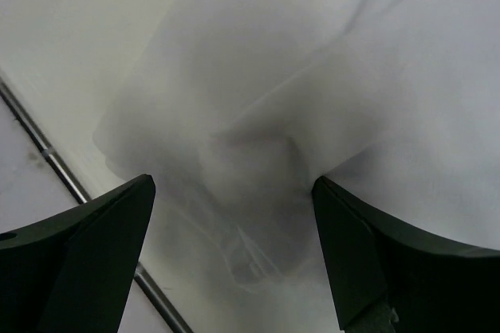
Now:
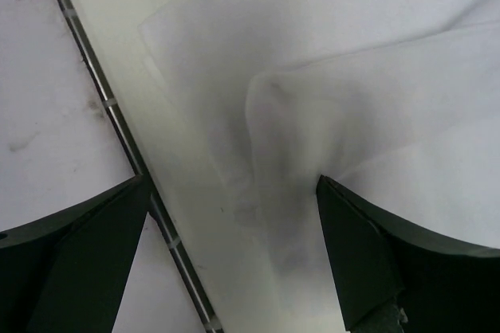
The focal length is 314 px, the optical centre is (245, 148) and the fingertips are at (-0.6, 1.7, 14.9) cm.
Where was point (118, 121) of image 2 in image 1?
[60, 165]
